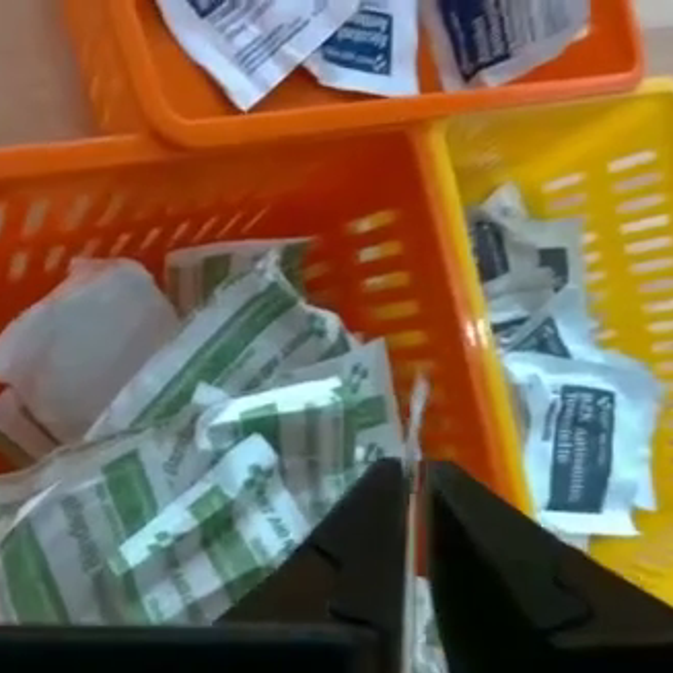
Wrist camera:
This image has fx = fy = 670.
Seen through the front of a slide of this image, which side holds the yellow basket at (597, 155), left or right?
right
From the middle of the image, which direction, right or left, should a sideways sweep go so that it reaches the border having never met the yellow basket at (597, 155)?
left
